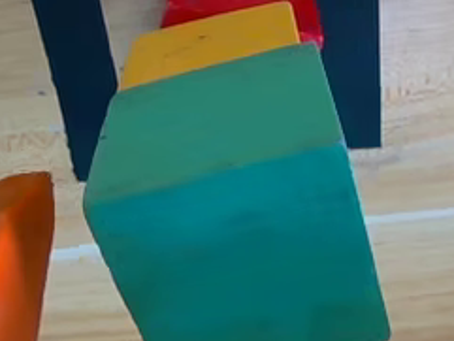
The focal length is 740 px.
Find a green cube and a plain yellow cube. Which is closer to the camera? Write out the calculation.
Green cube: at (223, 213), depth ≈ 11.0 cm
Plain yellow cube: at (236, 34), depth ≈ 16.1 cm
Comparison: 11.0 < 16.1
Answer: green cube
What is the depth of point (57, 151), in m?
0.245
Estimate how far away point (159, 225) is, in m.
0.111
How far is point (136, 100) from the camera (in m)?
0.137
